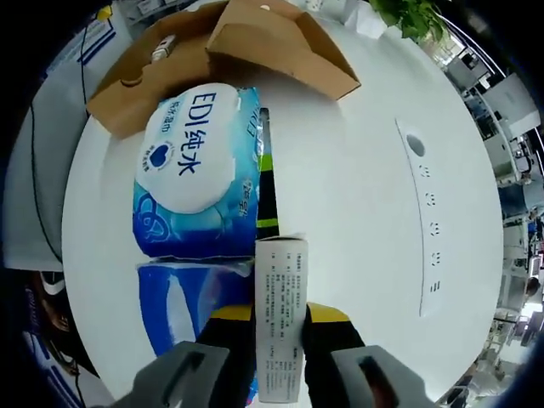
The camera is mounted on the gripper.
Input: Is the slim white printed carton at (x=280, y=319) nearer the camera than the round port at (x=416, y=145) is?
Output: Yes.
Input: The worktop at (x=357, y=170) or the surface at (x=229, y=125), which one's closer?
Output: The surface at (x=229, y=125).
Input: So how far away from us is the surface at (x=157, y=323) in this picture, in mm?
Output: 84 mm.
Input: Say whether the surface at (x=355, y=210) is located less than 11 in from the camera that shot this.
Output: Yes.
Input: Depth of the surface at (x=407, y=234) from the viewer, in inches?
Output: 7 in.
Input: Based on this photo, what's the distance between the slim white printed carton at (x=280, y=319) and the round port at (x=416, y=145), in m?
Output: 0.29 m.
